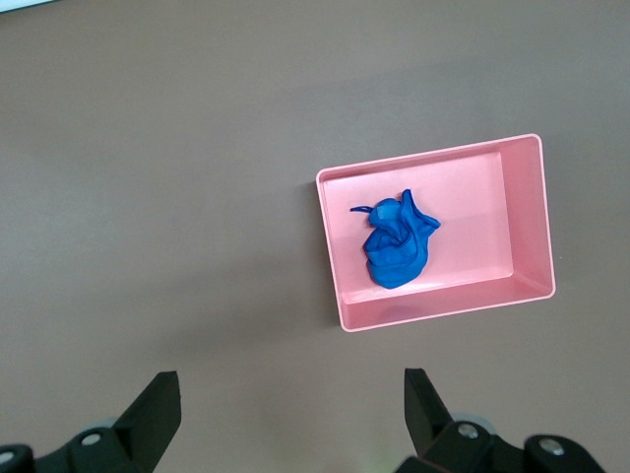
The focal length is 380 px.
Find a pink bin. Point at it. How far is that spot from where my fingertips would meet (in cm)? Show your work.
Where the fingertips would meet: at (292, 376), depth ≈ 16.4 cm
Pink bin: at (490, 260), depth ≈ 64.8 cm
Forward = object depth − fingertip depth = 64.8 − 16.4 = 48.4 cm
Right of the fingertips ≈ 30.7 cm
Down from the fingertips ≈ -2.1 cm
Distance = √(forward² + right² + down²) = √(48.4² + 30.7² + (-2.1)²) = 57.4 cm
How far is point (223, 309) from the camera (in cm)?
65.8
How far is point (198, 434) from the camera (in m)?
0.689
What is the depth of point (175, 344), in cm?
66.6
